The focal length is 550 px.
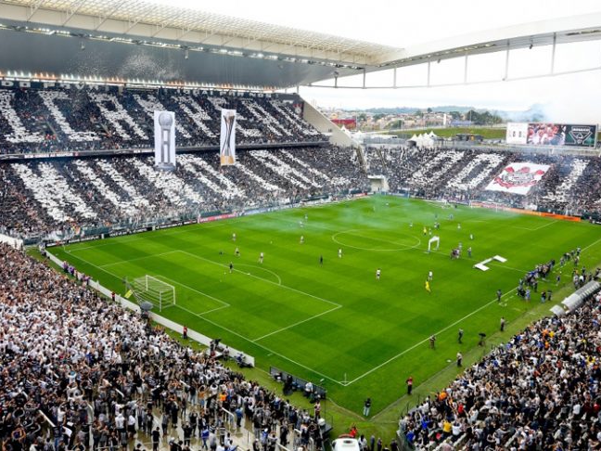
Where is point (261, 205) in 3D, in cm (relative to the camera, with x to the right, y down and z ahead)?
(-452, -228, 6326)

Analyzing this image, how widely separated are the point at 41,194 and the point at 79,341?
119 feet

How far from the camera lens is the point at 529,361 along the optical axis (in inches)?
860

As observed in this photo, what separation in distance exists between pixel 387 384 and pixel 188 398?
8968 mm

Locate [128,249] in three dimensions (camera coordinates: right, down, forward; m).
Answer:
(-14.24, 1.96, 45.53)

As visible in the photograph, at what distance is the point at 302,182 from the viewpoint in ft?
244

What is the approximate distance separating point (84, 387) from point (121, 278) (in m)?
20.0

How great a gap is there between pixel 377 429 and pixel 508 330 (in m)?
12.5

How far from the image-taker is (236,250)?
44.1 m

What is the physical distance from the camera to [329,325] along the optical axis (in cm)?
3059

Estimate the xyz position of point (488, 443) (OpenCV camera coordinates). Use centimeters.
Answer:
(582, 675, 1722)

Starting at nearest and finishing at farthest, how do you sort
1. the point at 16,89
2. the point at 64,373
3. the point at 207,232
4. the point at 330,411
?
the point at 64,373, the point at 330,411, the point at 207,232, the point at 16,89

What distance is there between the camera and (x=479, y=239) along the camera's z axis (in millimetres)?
50474

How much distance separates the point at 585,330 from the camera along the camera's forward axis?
2423 cm

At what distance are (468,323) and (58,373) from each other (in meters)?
21.7

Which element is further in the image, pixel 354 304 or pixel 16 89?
pixel 16 89

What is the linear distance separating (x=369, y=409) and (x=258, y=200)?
1741 inches

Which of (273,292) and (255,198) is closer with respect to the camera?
(273,292)

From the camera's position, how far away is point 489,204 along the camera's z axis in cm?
6794

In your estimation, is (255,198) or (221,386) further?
(255,198)

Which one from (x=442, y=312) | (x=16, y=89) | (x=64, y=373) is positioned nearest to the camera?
(x=64, y=373)

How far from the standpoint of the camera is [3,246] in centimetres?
3469

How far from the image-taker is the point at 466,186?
74871mm
